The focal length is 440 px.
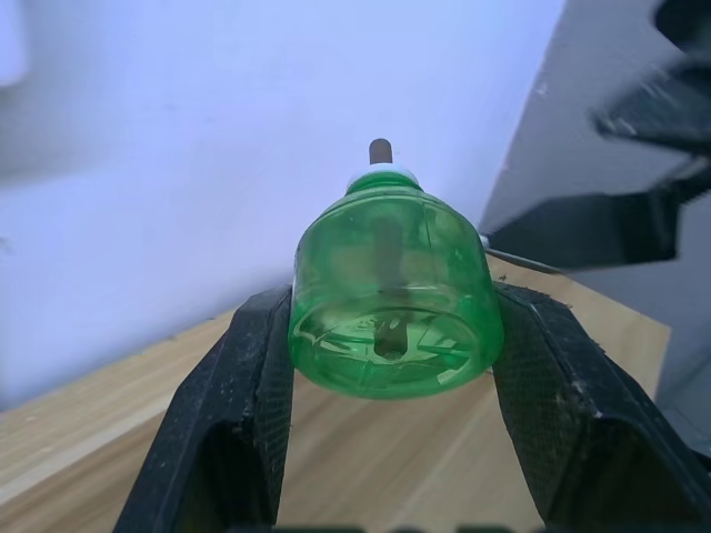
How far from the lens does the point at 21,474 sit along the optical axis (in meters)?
0.213

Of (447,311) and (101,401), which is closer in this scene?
(447,311)

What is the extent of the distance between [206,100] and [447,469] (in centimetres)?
29.3

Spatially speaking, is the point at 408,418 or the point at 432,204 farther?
the point at 408,418

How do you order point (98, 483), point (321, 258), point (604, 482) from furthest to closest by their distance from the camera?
point (98, 483) → point (321, 258) → point (604, 482)

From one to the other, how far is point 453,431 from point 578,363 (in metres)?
0.240

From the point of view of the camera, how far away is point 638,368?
15.01 inches

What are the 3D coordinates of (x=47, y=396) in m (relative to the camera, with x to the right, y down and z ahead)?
(-0.177, 0.077, 0.250)

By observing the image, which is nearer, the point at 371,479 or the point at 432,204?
the point at 432,204

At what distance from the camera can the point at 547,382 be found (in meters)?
0.067

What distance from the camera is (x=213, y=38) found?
295 millimetres

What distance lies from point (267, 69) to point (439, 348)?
318mm

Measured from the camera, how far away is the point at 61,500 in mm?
206

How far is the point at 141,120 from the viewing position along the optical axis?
281 millimetres

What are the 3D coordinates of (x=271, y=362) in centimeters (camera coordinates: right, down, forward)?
(-1.4, 1.6, 7.2)

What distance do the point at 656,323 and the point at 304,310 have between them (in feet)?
1.633

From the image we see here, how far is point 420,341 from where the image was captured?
8.2 cm

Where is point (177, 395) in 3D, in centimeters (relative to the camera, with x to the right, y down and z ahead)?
(-2.6, 1.9, 6.4)

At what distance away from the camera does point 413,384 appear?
89 mm

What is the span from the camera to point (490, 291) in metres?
0.083

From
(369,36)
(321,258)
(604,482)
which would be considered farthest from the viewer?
(369,36)

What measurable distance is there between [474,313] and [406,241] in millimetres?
18

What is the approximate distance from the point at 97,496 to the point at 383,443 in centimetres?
15.3
